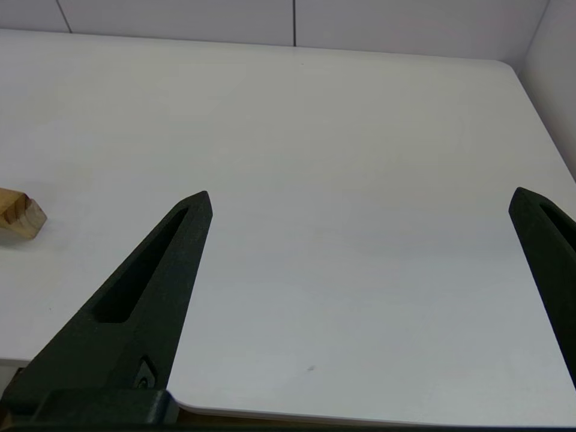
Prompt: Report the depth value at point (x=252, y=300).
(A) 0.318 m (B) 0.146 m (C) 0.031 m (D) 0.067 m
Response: A

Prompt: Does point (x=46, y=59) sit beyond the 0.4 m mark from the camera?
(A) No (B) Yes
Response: B

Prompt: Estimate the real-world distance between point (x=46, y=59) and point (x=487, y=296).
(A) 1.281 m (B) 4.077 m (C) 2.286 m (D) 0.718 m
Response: D

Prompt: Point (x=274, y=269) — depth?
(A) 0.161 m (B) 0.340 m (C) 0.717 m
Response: B

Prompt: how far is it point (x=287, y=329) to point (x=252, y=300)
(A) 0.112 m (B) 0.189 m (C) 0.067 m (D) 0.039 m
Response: D

